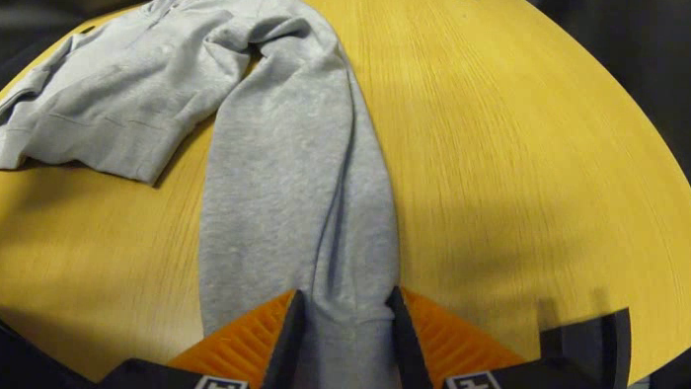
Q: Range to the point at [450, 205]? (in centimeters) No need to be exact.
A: Around 18 cm
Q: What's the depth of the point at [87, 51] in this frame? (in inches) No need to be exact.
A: Around 13 in
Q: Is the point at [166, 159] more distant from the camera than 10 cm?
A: Yes
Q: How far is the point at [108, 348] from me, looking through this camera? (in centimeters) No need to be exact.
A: Around 13 cm
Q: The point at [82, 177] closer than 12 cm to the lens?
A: No
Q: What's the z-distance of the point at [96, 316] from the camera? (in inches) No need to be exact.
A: Around 6 in
